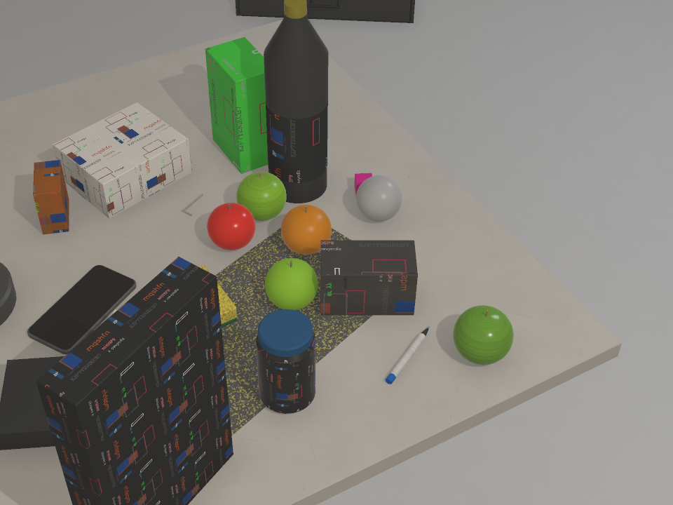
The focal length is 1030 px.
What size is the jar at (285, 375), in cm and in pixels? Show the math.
Physical span ≈ 13.1 cm
Endpoints: (285, 309), (285, 413)
Span in the image = 413 − 309 = 104 px
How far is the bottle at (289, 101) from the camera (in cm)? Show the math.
Physical span ≈ 8.5 cm
Endpoints: (266, 101), (327, 101)
Span in the image = 327 − 266 = 61 px
Depth = focal length × physical span / span in the image = 1030 × 8.5 / 61 = 143.5 cm
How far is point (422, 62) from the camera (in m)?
3.029
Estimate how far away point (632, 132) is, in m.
2.800
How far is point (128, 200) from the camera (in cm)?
151.0
